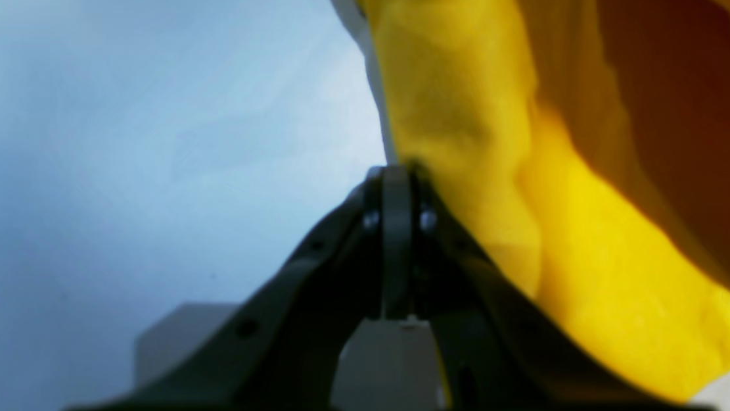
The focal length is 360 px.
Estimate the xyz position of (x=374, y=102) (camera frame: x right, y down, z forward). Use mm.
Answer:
(4, -37, 129)

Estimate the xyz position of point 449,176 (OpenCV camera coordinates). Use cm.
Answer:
(2.7, -0.9, 11.2)

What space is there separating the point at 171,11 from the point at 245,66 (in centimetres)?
2.8

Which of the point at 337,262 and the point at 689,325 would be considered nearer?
the point at 337,262

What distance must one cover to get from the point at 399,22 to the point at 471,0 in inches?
0.97

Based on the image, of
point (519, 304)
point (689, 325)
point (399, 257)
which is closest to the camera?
point (519, 304)

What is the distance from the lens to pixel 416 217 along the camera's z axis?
0.096 m

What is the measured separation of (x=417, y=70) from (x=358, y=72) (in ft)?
0.081

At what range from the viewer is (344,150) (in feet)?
0.419

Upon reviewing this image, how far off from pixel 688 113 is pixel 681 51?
0.024 m

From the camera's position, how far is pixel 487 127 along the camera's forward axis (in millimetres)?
111

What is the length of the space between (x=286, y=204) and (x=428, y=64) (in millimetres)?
66

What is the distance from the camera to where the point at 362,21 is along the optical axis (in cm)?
12.9

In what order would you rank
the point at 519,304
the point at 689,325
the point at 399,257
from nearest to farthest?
the point at 519,304 → the point at 399,257 → the point at 689,325

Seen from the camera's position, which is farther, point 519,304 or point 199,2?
point 199,2

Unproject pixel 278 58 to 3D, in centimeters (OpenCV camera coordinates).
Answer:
(-2.9, -5.1, 12.7)

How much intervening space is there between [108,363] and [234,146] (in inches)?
3.20

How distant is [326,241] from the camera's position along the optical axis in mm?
88

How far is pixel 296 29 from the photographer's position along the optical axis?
0.128 m

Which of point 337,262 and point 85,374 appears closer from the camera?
point 337,262

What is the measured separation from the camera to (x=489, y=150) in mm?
111

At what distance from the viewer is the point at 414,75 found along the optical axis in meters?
0.114

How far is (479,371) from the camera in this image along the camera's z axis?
68 mm
